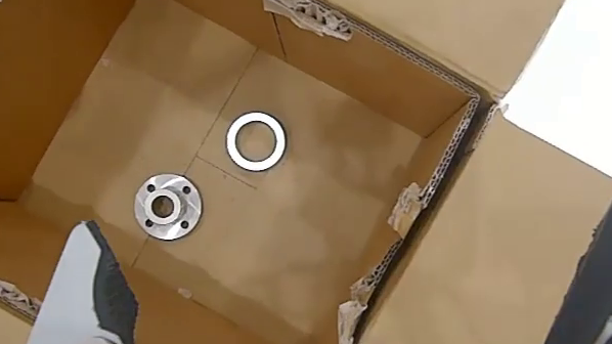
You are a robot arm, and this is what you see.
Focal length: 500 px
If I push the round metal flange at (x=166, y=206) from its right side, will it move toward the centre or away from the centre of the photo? away from the centre
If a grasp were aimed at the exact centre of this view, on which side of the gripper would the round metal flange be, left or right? left
